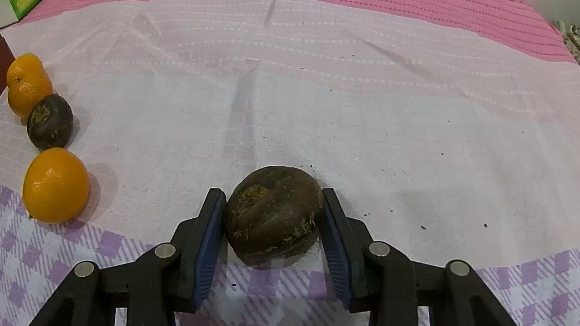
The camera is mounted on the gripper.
Operator: Tell me if the dark fruit at (x=273, y=210) is wider than 1 inch.
(A) No
(B) Yes
Robot: B
Operator: What is the depth value of the dark fruit at (x=273, y=210)?
(A) 26 inches
(B) 4 inches
(C) 7 inches
(D) 13 inches
Robot: B
Operator: Please give distance of the dark fruit at (x=273, y=210) from the large orange at (x=34, y=65).
(A) 4 inches
(B) 9 inches
(C) 18 inches
(D) 36 inches
Robot: B
